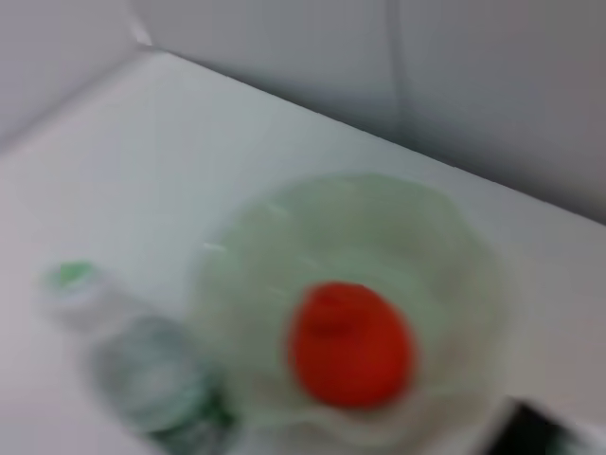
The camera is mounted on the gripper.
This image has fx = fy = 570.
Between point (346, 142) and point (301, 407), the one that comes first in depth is point (301, 407).
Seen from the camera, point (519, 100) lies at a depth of 44 centimetres.
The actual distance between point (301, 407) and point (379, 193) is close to 17 centimetres.
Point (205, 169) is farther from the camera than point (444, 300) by 17 centimetres.
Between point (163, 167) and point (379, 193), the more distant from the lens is point (163, 167).
